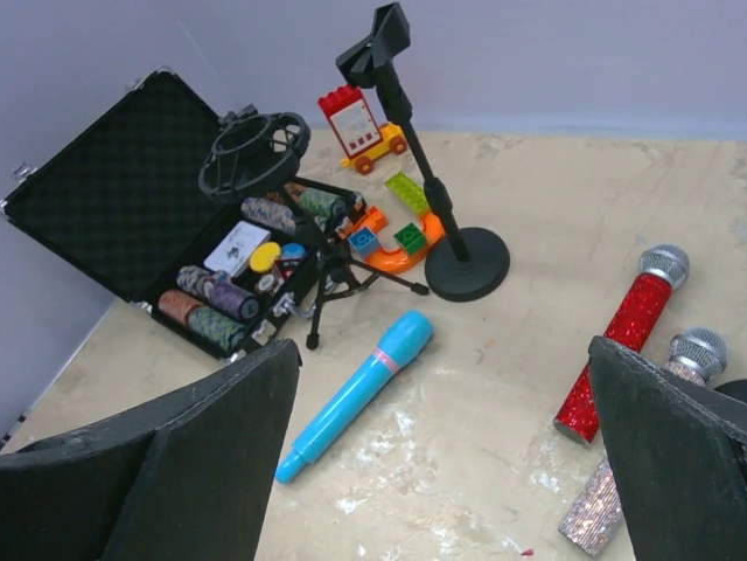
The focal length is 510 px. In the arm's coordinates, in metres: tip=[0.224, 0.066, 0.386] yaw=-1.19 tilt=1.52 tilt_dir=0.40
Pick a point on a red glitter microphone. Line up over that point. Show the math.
Red glitter microphone: pixel (663, 263)
Going straight down, the gripper lands: below the image
Gap right in the image ≈ 0.142 m
Gap up in the image ≈ 0.279 m
Image right, in the arm's axes = (cos(yaw), sin(yaw)) = (cos(-1.19), sin(-1.19)) = (0.372, -0.928)
Image up, in the arm's axes = (-sin(yaw), cos(yaw)) = (0.928, 0.372)
Move = gap right × image right + gap up × image up = 0.142 × (0.372, -0.928) + 0.279 × (0.928, 0.372) = (0.312, -0.028) m
Target = tip + move = (0.224, 0.066) + (0.312, -0.028) = (0.536, 0.038) m
Distance to move = √(0.312² + (-0.028)²) = 0.313 m
Lined up to begin with (within 0.02 m)? 0.313 ≥ 0.02, so no
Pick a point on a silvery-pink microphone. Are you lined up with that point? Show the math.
Silvery-pink microphone: pixel (698, 347)
Going straight down, the gripper lands: below the image
Gap right in the image ≈ 0.145 m
Gap up in the image ≈ 0.178 m
Image right, in the arm's axes = (cos(yaw), sin(yaw)) = (cos(-1.19), sin(-1.19)) = (0.372, -0.928)
Image up, in the arm's axes = (-sin(yaw), cos(yaw)) = (0.928, 0.372)
Move = gap right × image right + gap up × image up = 0.145 × (0.372, -0.928) + 0.178 × (0.928, 0.372) = (0.219, -0.068) m
Target = tip + move = (0.224, 0.066) + (0.219, -0.068) = (0.443, -0.002) m
Distance to move = √(0.219² + (-0.068)²) = 0.229 m
Lined up (within 0.02 m)? 0.229 ≥ 0.02, so no
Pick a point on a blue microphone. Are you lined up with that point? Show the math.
Blue microphone: pixel (405, 338)
Going straight down, the gripper lands: below the image
Gap right in the image ≈ -0.142 m
Gap up in the image ≈ 0.249 m
Image right, in the arm's axes = (cos(yaw), sin(yaw)) = (cos(-1.19), sin(-1.19)) = (0.372, -0.928)
Image up, in the arm's axes = (-sin(yaw), cos(yaw)) = (0.928, 0.372)
Move = gap right × image right + gap up × image up = -0.142 × (0.372, -0.928) + 0.249 × (0.928, 0.372) = (0.178, 0.224) m
Target = tip + move = (0.224, 0.066) + (0.178, 0.224) = (0.402, 0.290) m
Distance to move = √(0.178² + 0.224²) = 0.286 m
Lined up (within 0.02 m)? 0.286 ≥ 0.02, so no
